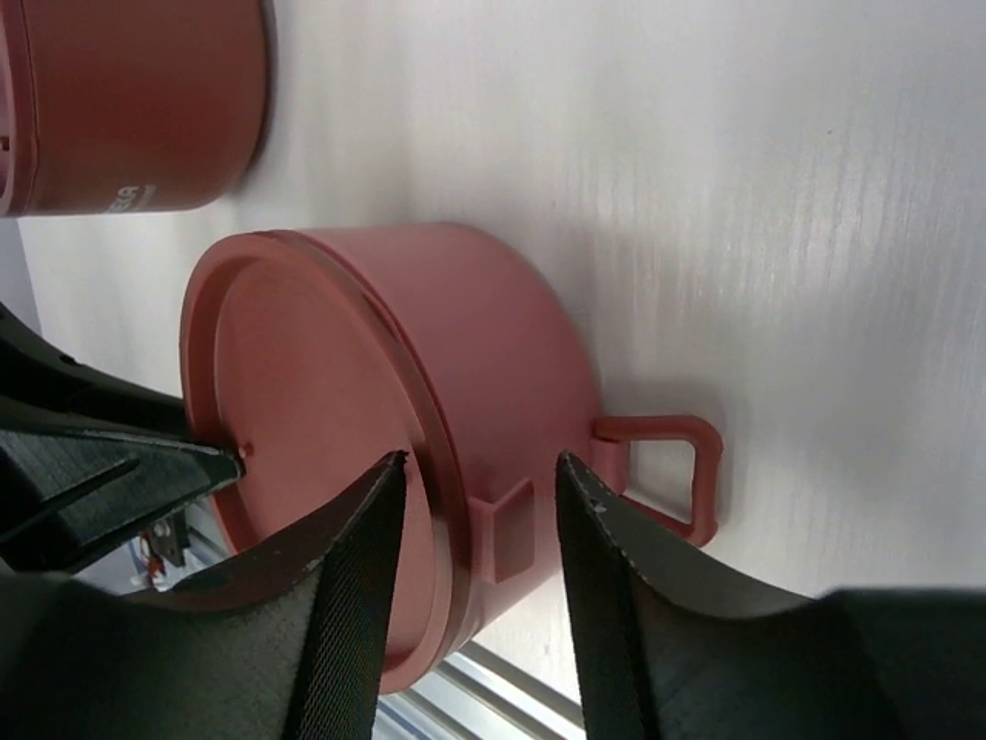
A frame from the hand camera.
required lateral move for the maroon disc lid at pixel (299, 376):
left
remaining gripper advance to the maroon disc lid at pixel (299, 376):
42mm
